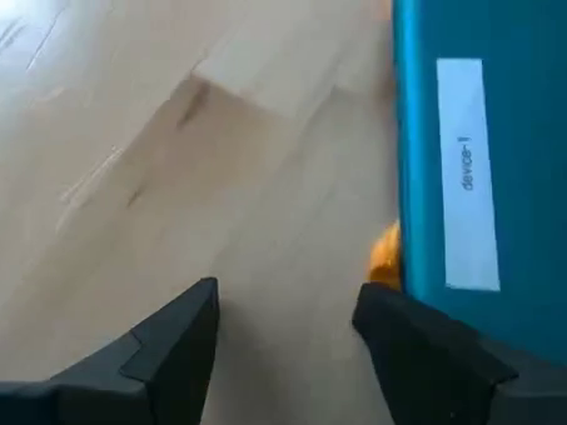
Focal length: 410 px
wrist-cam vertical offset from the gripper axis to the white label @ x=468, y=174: up 3.5 cm
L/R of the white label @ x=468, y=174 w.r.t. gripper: right
